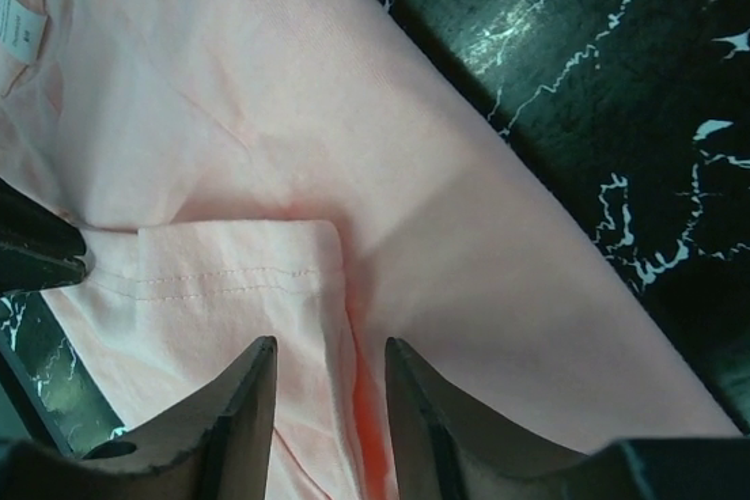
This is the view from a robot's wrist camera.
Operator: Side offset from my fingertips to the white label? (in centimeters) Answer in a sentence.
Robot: It's 13.2 cm to the left.
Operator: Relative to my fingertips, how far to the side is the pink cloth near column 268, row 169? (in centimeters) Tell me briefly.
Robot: Roughly 1.8 cm to the left.
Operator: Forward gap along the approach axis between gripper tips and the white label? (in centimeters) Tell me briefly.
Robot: 14.6 cm or so.
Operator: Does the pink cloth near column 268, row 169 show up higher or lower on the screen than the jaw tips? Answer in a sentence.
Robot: The pink cloth near column 268, row 169 is higher in the image.
